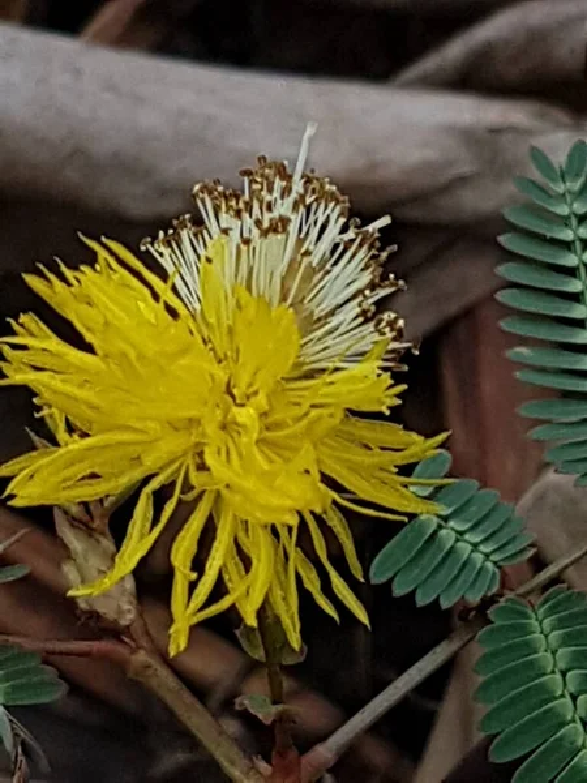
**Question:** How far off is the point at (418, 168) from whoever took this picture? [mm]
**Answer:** ~235 mm

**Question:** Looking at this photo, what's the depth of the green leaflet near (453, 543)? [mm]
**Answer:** ~181 mm

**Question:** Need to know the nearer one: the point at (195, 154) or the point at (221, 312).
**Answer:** The point at (221, 312)

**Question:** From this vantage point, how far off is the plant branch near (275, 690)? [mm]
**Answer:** ~171 mm

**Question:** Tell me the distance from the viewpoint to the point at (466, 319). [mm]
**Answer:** ~236 mm

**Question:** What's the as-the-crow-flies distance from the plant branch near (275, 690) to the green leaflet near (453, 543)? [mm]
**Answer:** ~23 mm

